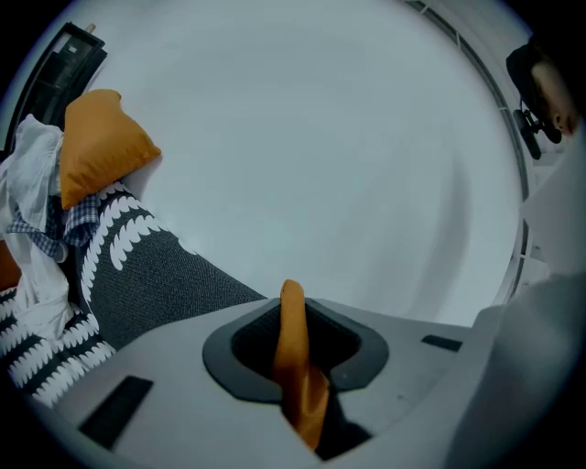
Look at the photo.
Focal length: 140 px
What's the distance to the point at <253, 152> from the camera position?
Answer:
approximately 0.196 meters
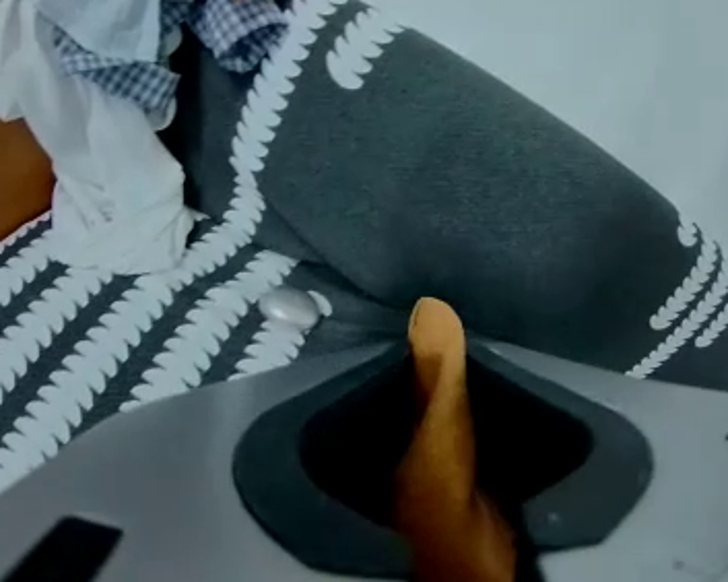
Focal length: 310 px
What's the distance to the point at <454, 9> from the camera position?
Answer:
approximately 0.231 meters
